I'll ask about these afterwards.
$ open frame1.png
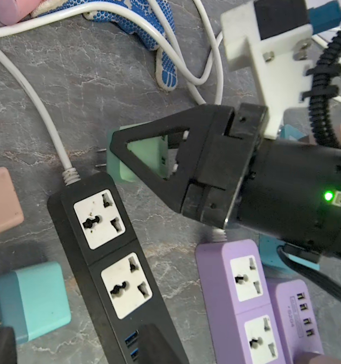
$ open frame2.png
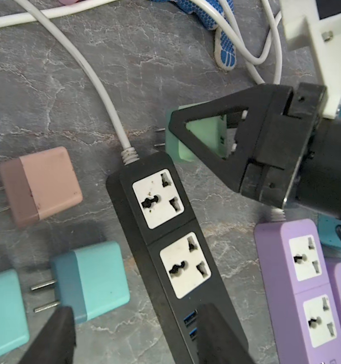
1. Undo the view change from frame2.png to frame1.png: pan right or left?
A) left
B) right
A
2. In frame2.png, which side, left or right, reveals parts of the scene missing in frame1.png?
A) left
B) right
A
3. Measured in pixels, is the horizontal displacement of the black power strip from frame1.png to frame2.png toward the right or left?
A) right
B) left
A
